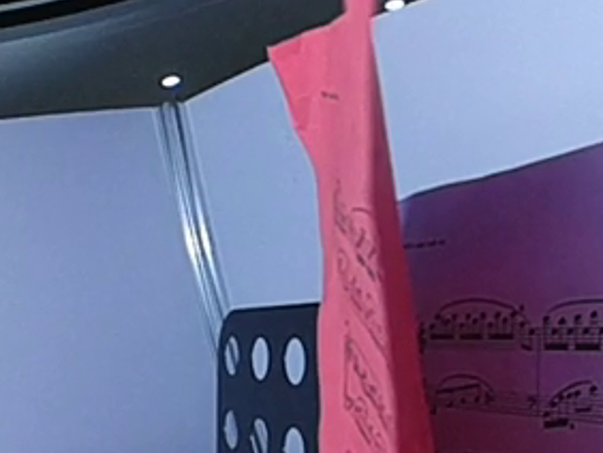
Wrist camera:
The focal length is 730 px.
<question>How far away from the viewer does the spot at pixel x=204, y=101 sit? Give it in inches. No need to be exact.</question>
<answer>The camera is 36 in from the spot at pixel x=204, y=101.</answer>
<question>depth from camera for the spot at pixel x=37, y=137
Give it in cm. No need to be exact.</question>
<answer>It's roughly 84 cm from the lens.</answer>
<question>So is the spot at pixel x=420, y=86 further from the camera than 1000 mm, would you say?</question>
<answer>no</answer>
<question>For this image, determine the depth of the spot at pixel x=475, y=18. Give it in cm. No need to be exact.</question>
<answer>I'd estimate 65 cm.</answer>
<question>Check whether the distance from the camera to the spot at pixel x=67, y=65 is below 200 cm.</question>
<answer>no</answer>
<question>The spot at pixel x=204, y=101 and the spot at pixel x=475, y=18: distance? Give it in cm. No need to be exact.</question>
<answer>That's roughly 39 cm.</answer>
